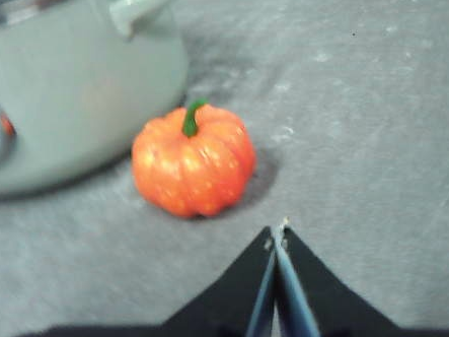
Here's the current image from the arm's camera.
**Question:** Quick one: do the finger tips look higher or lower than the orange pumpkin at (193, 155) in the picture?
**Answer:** lower

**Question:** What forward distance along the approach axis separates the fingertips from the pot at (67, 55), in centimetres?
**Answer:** approx. 19.0 centimetres

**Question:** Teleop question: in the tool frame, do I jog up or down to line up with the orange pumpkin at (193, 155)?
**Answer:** down

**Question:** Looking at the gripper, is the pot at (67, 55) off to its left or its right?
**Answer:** left

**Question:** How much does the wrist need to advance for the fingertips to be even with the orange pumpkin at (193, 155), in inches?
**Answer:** approx. 5.9 inches

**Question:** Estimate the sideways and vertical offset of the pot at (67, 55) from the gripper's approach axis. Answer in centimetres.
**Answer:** left: 13.8 centimetres, up: 2.1 centimetres

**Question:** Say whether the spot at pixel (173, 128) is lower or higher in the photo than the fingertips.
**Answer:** higher

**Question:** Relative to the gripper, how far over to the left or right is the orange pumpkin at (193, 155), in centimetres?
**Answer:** left: 5.2 centimetres

